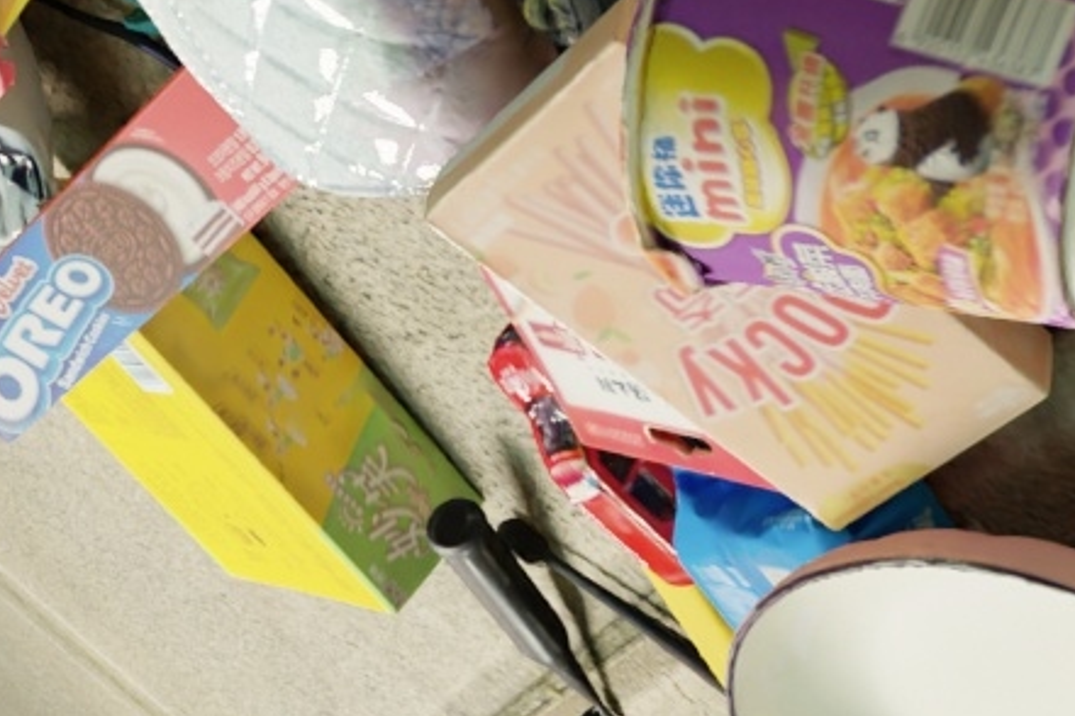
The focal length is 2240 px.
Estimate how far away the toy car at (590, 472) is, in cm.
80.3
